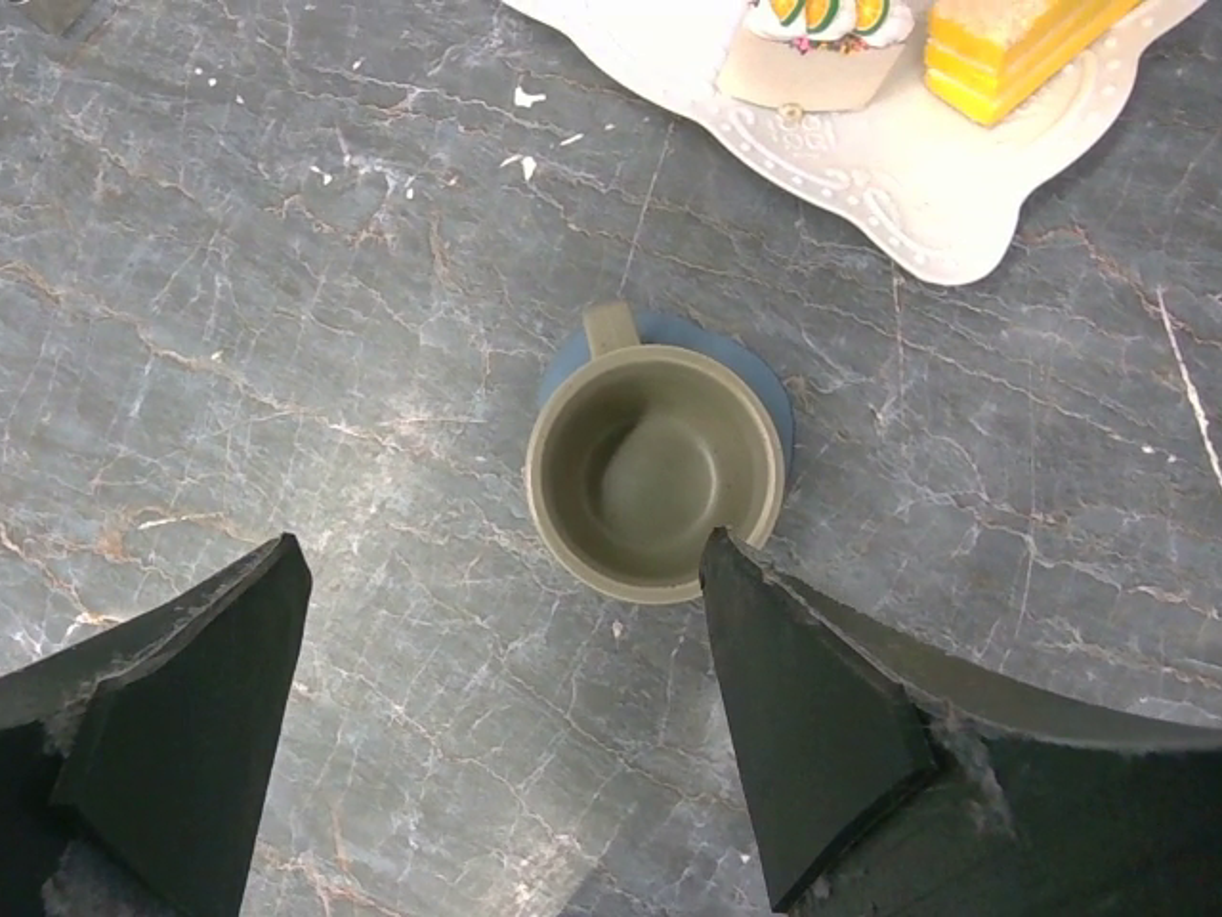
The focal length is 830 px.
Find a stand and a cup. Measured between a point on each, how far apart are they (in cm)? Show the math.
Stand: pixel (928, 191), depth ≈ 25.3 cm
Cup: pixel (655, 478), depth ≈ 26.6 cm
Offset in the image plane ≈ 12.1 cm
Depth offset = 26.6 − 25.3 = 1.3 cm
Straight-line distance = √(offset in the image plane² + depth offset²) = √(12.1² + 1.3²) = 12.2 cm
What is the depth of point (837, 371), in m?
0.264
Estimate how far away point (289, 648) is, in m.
0.137
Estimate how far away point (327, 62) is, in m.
0.298
